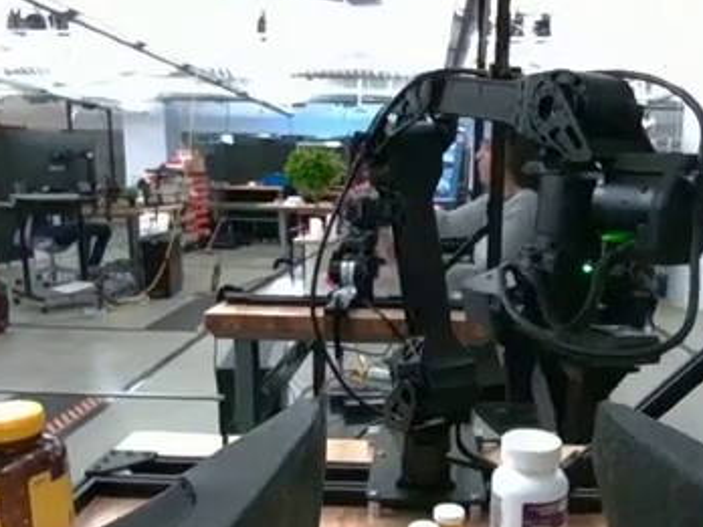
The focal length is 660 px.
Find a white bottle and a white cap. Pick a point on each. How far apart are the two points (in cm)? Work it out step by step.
White bottle: at (532, 485), depth: about 52.6 cm
White cap: at (532, 445), depth: about 53.3 cm
Gap across the image: about 3.1 cm
Depth gap = 53.3 - 52.6 = 0.7 cm
Straight-line distance = sqrt(gap across the image^2 + depth gap^2) = sqrt(3.1^2 + 0.7^2) = 3.2 cm
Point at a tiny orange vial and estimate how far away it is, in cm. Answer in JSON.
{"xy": [451, 515], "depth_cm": 57.2}
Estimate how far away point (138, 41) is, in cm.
486.7
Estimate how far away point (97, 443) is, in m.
2.69
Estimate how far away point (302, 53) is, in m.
4.96
